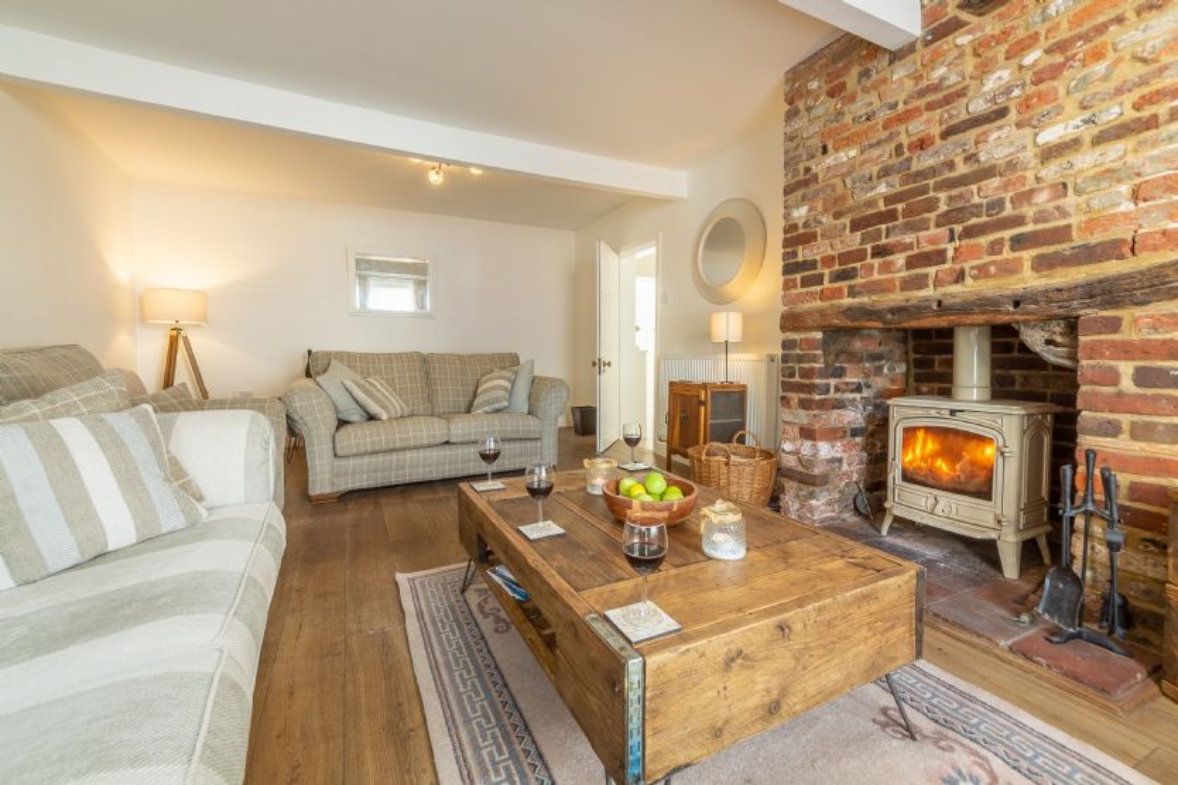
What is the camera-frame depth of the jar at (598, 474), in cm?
164.0
